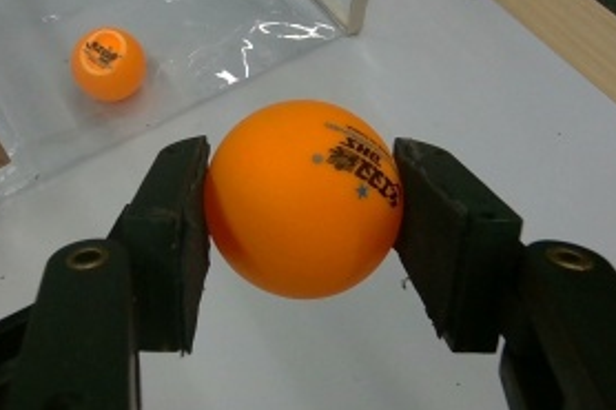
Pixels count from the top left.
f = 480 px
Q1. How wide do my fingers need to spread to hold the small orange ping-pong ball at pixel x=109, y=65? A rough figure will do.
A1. 4 centimeters.

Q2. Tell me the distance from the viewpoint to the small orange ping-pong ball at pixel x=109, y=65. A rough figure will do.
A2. 25 centimeters.

